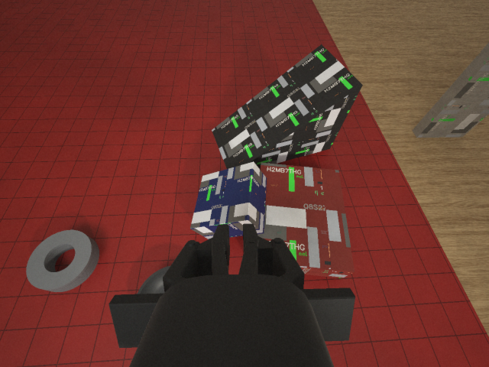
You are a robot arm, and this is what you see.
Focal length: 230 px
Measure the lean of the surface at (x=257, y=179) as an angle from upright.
32°

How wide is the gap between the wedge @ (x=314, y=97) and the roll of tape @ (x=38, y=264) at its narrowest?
0.196 metres

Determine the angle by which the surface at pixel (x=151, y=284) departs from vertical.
36°

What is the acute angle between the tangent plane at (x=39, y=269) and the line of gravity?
90°

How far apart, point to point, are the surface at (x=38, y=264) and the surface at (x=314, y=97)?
0.395 metres

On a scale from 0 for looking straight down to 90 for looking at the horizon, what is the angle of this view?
33°

